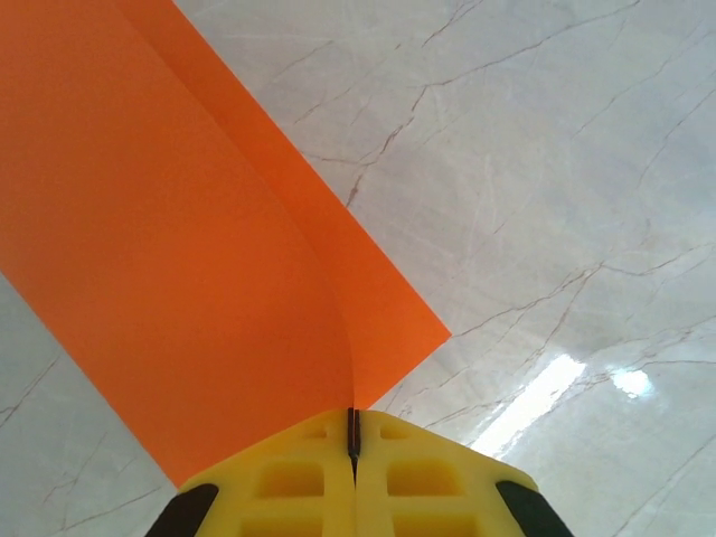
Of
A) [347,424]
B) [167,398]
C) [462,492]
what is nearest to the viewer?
[462,492]

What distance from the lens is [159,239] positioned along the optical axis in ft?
0.457

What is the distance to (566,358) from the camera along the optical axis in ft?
0.484

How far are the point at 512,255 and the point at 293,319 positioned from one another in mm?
77

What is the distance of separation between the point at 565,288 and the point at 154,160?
0.470ft

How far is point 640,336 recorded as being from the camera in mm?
150

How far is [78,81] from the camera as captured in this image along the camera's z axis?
143 millimetres

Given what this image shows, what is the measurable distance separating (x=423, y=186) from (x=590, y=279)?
66 mm

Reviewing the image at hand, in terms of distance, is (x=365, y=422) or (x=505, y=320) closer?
(x=365, y=422)

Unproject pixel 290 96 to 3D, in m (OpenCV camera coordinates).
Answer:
(-0.021, -0.059, 0.148)

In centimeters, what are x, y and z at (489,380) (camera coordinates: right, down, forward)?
(4.6, 3.7, 14.5)

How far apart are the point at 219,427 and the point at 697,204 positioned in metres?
0.180

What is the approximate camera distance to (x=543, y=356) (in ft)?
0.482

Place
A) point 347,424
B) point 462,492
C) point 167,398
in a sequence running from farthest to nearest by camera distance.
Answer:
1. point 167,398
2. point 347,424
3. point 462,492

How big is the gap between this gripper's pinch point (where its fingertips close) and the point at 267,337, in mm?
55

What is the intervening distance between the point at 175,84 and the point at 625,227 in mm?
162

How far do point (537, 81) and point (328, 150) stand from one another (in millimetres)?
79

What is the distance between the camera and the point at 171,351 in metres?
0.136

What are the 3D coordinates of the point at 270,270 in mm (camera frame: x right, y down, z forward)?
(-26, 0, 141)

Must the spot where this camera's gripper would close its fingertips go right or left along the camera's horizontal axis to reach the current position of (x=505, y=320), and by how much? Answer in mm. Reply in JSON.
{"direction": "right", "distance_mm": 51}

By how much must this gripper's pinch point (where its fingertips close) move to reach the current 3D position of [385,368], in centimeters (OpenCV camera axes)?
(1.0, -0.3, 5.0)

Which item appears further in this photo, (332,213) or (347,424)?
(332,213)

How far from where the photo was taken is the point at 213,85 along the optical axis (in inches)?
5.76

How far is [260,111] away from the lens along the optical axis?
147mm

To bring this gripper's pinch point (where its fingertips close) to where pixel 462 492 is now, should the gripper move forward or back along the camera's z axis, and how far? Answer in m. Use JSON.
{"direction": "back", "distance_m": 0.031}

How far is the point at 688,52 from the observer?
159mm

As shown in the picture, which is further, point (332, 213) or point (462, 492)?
point (332, 213)
